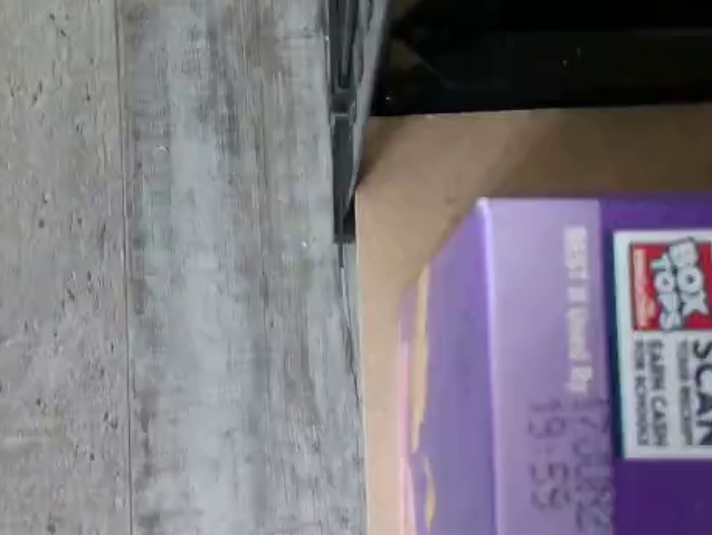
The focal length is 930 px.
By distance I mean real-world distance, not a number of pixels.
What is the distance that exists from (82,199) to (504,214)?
30.2 cm

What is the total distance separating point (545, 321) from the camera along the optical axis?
10.3 cm

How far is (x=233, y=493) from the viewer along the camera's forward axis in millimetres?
367

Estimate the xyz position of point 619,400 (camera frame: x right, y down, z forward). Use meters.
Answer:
(0.028, 0.014, 0.102)

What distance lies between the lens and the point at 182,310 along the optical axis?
1.229ft

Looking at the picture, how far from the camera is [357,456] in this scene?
1.222ft

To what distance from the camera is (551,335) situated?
0.103 meters

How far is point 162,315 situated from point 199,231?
0.122ft

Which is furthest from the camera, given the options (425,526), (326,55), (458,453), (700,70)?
(326,55)

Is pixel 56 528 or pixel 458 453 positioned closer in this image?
pixel 458 453

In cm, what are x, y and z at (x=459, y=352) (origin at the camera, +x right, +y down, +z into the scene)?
(1.4, 1.2, 12.6)

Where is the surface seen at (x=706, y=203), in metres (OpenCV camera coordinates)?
(0.039, -0.007, 0.105)

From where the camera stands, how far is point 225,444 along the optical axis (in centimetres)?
36.9

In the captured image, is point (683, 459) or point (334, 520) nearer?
point (683, 459)

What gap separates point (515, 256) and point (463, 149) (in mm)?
212

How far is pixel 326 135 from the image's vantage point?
38.7 centimetres

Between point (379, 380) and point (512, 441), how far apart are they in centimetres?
20.0

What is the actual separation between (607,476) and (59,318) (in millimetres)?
306

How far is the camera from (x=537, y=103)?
0.308 meters

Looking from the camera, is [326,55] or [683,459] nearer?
[683,459]

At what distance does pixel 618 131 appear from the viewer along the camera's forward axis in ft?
1.027

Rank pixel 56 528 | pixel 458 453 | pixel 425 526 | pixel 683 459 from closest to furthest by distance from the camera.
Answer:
pixel 683 459
pixel 458 453
pixel 425 526
pixel 56 528

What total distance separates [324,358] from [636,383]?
0.278 m
